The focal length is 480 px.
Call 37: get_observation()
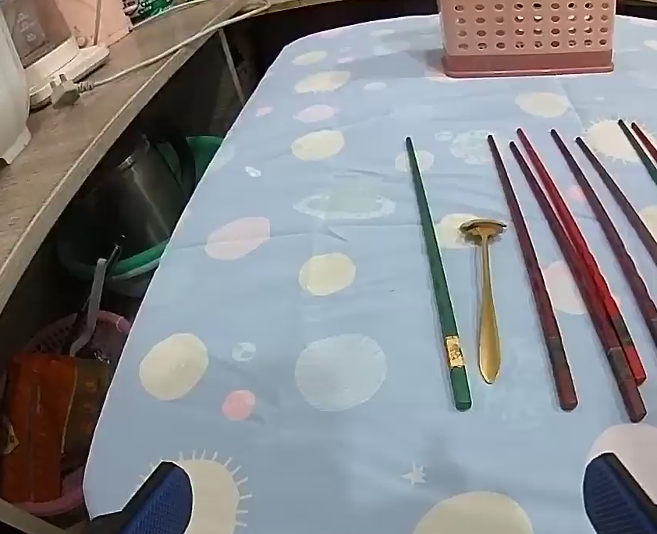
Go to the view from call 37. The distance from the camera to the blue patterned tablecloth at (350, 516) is 19.1 centimetres.
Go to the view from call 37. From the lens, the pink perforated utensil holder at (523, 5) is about 38.7 centimetres away.
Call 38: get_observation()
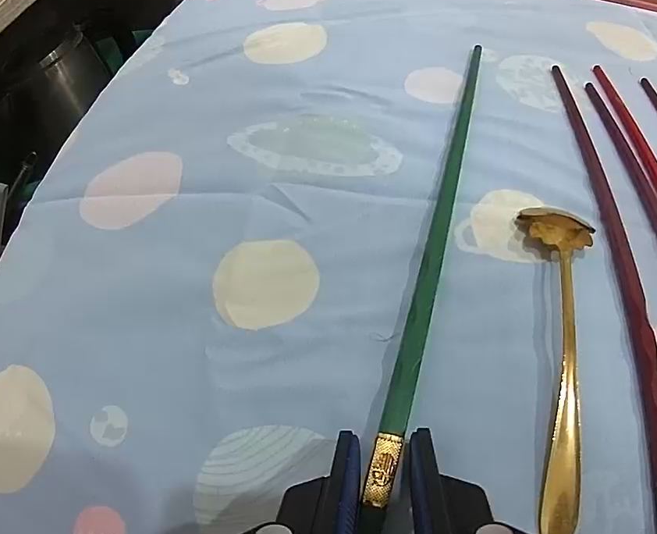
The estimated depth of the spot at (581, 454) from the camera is 11.4 centimetres.
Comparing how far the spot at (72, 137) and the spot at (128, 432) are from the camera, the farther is the spot at (72, 137).
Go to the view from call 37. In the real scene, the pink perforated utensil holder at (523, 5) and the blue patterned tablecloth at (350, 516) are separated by 45.1 centimetres, point to point.
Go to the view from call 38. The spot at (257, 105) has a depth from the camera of 21.3 centimetres.
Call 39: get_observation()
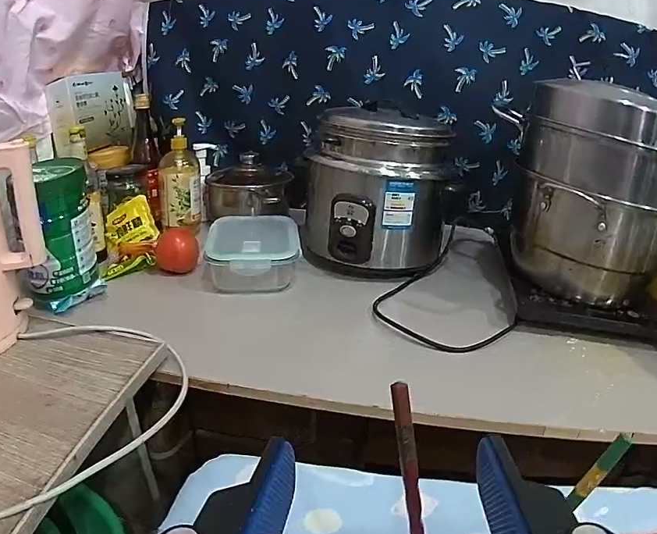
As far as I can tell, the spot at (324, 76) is 96.0 centimetres from the camera.
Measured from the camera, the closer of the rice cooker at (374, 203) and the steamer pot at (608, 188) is the steamer pot.
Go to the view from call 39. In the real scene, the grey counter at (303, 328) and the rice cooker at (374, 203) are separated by 22.3 centimetres, point to point.
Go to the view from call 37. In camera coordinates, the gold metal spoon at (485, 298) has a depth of 25.5 centimetres.
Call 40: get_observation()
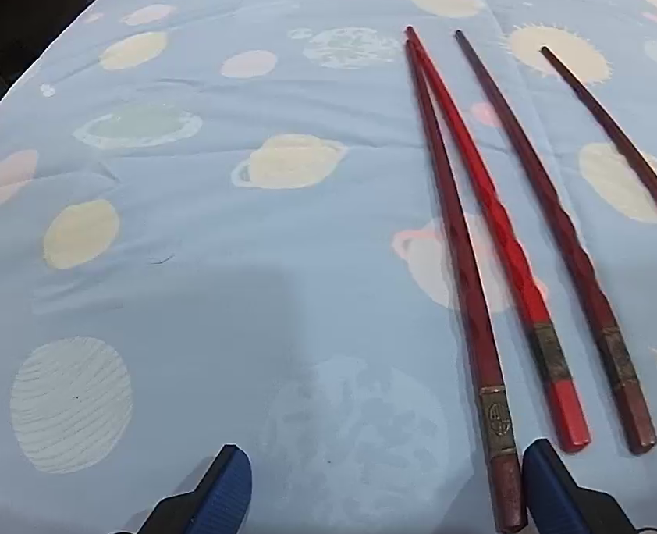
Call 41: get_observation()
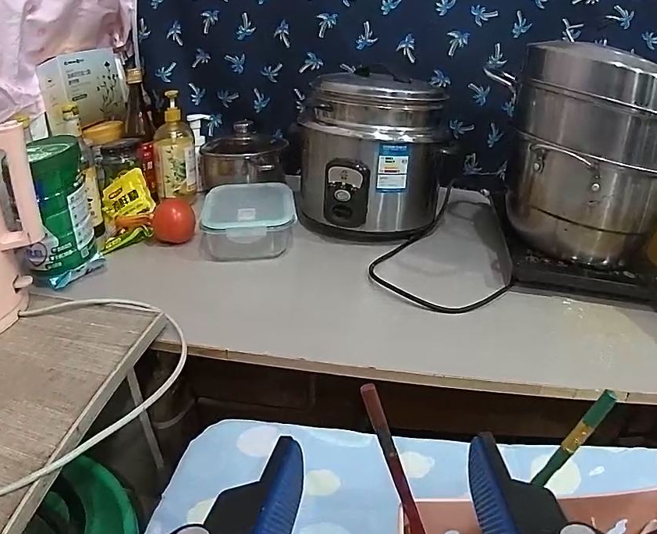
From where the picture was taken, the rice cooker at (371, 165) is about 72.3 centimetres away.
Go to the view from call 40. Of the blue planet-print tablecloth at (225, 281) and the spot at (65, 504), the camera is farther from the blue planet-print tablecloth at (225, 281).
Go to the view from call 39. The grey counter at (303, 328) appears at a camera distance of 64.3 centimetres.
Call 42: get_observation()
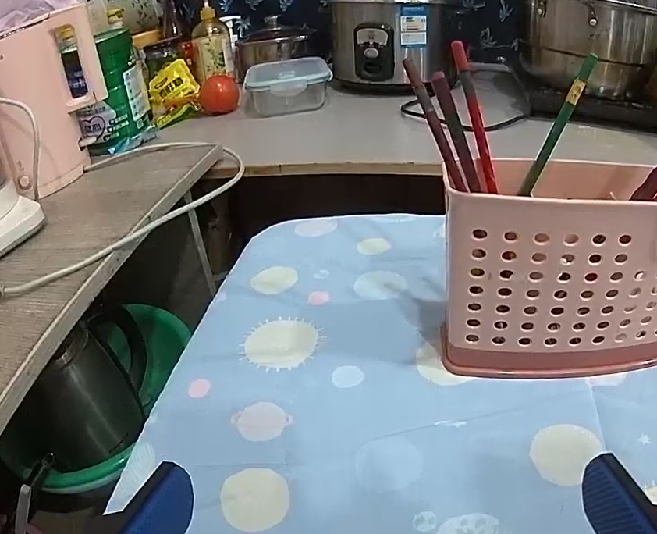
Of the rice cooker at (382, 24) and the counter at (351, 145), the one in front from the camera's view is the counter.
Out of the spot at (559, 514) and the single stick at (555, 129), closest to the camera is the spot at (559, 514).
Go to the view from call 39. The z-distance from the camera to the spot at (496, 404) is 50.5 centimetres.
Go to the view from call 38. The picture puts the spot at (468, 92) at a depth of 20.5 centimetres.
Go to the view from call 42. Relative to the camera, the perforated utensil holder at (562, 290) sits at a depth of 28.5 centimetres.
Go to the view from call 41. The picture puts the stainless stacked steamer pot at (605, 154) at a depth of 56.3 centimetres.
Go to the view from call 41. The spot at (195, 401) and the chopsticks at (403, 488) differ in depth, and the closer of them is the chopsticks at (403, 488).
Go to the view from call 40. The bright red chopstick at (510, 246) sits 15.4 centimetres from the camera.
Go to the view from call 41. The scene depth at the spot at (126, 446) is 63.1 centimetres.
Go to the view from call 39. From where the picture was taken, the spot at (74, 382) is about 46.2 centimetres away.
